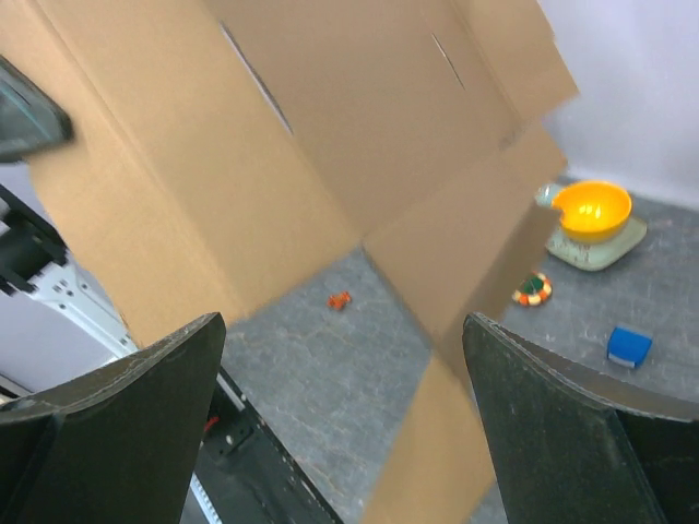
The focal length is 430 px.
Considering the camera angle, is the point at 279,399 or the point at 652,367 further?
the point at 279,399

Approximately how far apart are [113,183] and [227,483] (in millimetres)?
554

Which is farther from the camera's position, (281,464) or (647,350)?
(281,464)

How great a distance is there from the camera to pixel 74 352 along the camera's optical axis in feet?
2.761

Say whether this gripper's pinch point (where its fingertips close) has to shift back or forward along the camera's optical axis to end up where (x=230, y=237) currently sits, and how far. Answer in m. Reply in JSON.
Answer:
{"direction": "forward", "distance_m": 0.035}

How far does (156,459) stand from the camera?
0.097 metres

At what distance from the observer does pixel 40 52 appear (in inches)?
7.13

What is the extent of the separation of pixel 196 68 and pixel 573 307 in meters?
0.610

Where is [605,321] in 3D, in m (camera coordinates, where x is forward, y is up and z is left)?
(0.593, -0.082, -0.362)

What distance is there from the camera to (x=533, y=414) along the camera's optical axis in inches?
3.71

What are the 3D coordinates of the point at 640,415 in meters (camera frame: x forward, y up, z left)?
(0.061, -0.022, -0.043)

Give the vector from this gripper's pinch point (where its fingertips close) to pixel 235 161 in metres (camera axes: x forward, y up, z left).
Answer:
(0.040, 0.066, 0.048)

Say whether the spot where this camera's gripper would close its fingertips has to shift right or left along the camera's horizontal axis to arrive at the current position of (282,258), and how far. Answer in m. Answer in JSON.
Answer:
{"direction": "left", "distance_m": 0.027}

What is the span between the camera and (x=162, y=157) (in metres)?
0.180

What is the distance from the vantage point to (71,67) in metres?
0.178

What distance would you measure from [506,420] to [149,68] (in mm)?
193

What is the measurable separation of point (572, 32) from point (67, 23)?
72.8 cm

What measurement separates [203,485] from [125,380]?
0.632 metres

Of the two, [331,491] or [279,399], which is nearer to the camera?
[331,491]

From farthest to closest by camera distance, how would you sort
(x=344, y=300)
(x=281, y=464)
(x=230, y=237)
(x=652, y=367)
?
(x=344, y=300) → (x=281, y=464) → (x=652, y=367) → (x=230, y=237)

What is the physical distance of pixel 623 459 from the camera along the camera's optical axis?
6.4 cm

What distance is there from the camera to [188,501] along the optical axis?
0.611 meters

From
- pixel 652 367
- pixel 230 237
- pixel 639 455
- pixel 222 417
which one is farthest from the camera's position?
pixel 222 417

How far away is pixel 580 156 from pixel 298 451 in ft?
2.355

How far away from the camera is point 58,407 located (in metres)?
0.072

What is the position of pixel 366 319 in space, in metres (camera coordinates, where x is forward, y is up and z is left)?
(0.738, -0.097, -0.032)

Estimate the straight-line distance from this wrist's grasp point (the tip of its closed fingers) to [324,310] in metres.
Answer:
0.639
